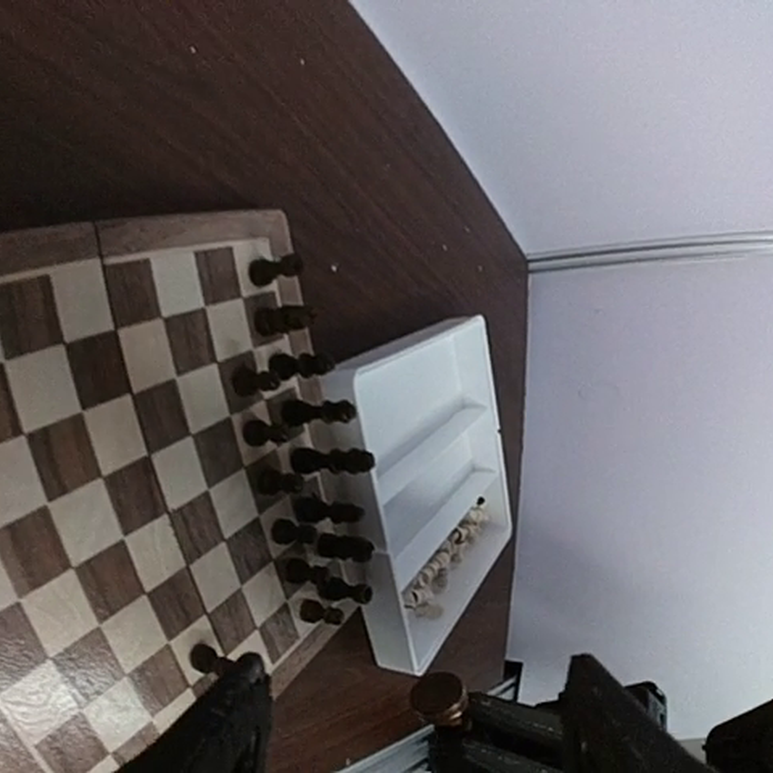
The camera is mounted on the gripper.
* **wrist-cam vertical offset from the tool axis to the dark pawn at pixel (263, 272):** 3.2 cm up
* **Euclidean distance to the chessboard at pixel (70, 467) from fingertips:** 18.5 cm
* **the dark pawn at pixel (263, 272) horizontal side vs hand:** left
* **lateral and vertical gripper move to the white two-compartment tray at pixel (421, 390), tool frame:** 0.3 cm right, 12.3 cm down
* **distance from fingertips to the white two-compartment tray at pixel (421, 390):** 44.8 cm
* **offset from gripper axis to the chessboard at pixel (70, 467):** 15.0 cm left, 2.1 cm down
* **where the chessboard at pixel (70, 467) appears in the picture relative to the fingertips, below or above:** above
